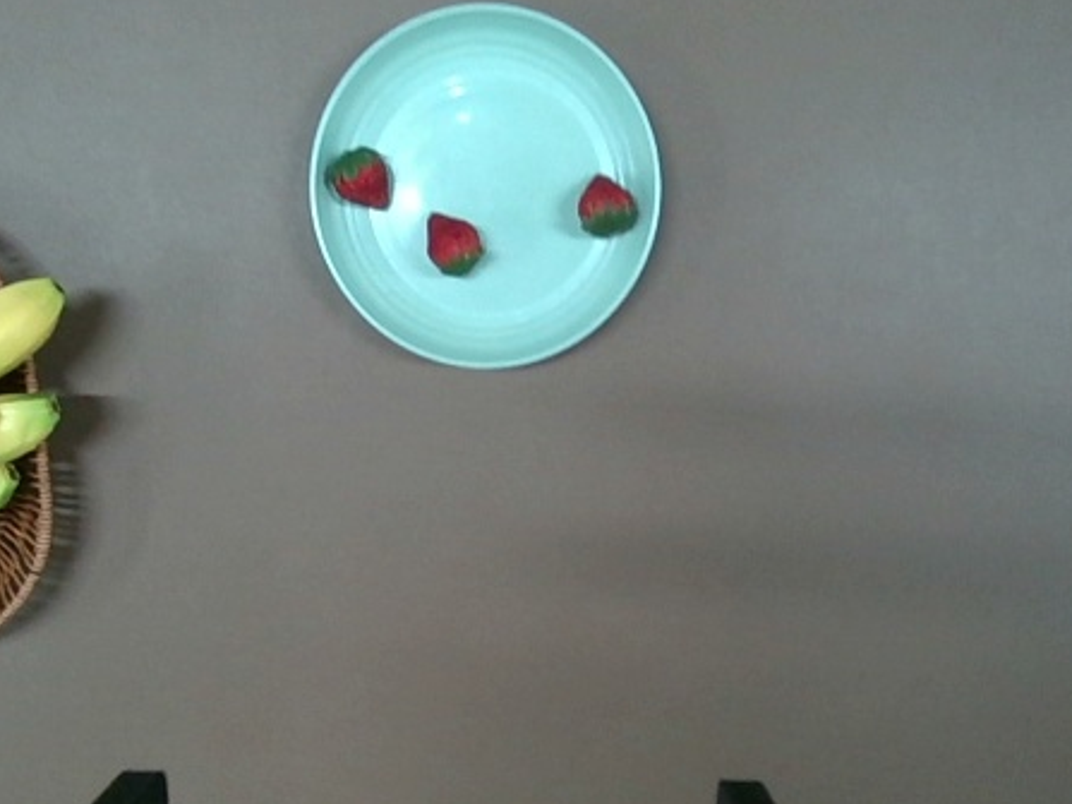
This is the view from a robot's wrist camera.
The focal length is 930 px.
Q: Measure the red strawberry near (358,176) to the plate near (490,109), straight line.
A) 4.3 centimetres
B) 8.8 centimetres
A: B
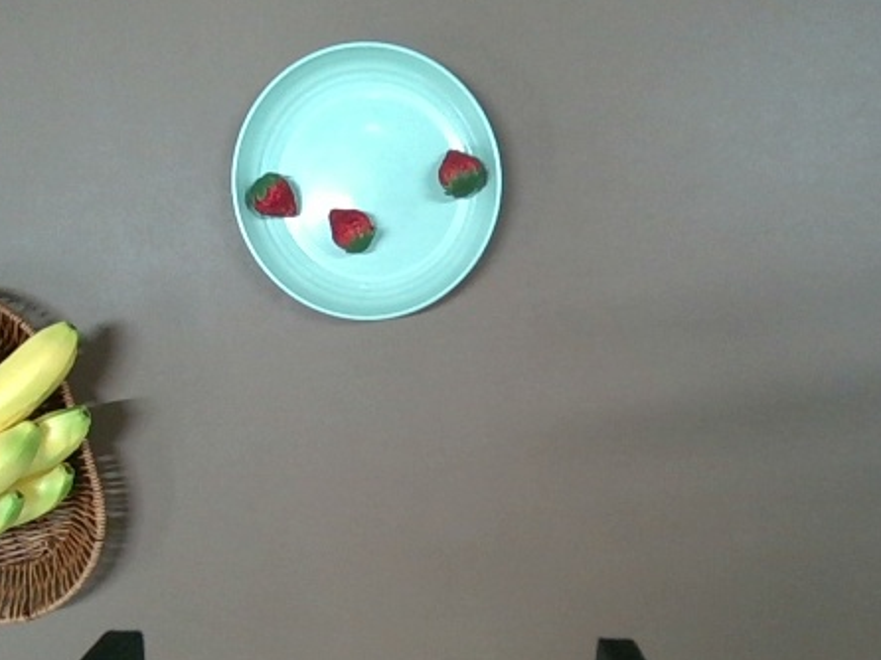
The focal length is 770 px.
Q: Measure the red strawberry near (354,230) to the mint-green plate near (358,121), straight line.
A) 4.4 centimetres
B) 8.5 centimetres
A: B
